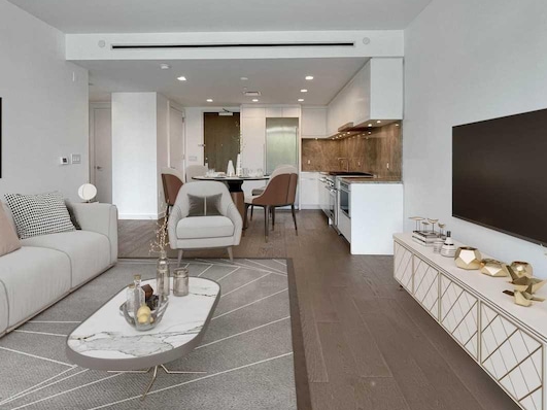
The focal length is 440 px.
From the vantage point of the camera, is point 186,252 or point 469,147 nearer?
point 469,147

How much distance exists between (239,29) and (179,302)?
381 cm

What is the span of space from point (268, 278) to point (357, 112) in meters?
3.04

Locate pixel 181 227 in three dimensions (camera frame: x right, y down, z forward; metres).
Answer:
(-0.98, 0.24, 4.63)

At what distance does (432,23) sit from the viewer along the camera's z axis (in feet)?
14.0

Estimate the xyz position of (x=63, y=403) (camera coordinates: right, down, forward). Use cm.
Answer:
(-97, 92, 198)

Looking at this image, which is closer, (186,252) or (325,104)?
(186,252)

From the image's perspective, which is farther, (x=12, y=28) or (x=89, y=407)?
(x=12, y=28)

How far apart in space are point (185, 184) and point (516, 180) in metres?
3.37

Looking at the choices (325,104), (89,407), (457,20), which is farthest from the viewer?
(325,104)

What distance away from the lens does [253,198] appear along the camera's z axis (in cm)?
701

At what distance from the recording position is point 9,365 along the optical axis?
2.37 metres

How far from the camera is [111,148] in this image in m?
8.92

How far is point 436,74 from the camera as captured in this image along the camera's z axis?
13.6 ft

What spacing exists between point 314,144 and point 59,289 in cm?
768

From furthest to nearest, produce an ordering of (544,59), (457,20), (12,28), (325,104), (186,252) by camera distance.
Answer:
(325,104) → (186,252) → (12,28) → (457,20) → (544,59)

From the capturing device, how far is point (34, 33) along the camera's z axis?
4.76 metres

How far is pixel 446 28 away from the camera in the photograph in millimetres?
3898

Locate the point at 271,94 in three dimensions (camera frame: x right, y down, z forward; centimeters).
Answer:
(-4, -211, 838)

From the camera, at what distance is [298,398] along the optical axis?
204 centimetres

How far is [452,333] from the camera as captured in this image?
2.52m

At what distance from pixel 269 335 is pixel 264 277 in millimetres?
1442

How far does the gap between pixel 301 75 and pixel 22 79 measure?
3.66 m
